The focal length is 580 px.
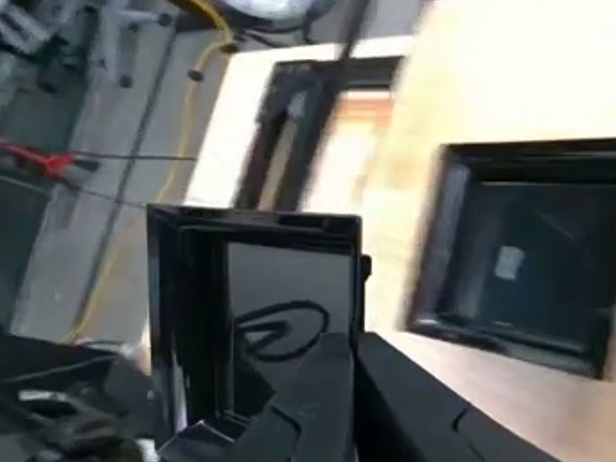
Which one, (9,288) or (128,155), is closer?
(128,155)

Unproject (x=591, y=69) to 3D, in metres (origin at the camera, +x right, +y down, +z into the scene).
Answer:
(0.086, -0.049, 0.178)

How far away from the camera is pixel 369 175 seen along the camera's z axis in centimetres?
23.7

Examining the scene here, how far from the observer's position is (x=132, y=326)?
232.0 centimetres

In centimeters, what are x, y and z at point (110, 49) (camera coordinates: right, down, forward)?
(-101.2, -92.6, 298.9)

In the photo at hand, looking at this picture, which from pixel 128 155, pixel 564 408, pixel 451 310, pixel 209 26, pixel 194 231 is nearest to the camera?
pixel 194 231

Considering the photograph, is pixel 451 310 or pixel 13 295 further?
pixel 13 295

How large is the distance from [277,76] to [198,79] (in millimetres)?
2034

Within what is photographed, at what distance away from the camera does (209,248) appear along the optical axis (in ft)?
0.431

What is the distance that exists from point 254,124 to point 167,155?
2.018m

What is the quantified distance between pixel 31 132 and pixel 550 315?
3.483 m

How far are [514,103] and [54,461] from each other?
0.392m

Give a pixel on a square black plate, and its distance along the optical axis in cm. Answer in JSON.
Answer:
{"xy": [252, 320], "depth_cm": 13.0}

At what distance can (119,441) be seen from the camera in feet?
1.536

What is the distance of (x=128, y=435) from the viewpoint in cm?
48.3

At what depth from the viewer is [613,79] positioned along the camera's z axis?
173 mm

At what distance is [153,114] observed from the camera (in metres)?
2.680

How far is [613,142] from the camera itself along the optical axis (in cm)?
15.3
